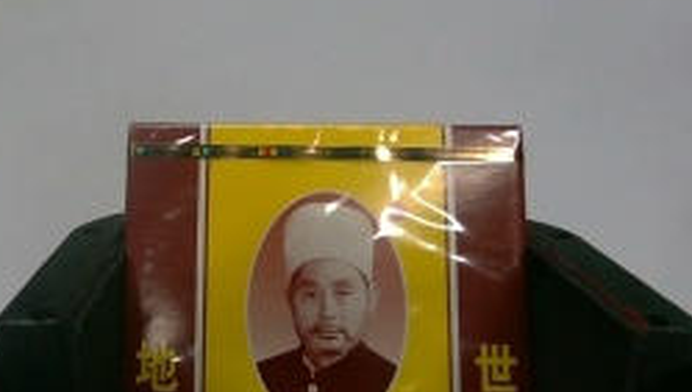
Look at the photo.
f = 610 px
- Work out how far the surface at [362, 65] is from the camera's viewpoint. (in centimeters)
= 29.0
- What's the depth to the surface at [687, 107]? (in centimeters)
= 29.0
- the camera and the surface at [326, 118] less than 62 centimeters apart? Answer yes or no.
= Yes
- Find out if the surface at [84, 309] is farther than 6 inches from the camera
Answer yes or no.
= No
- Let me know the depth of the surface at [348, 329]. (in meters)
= 0.084
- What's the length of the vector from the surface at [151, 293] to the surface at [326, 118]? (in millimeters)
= 193
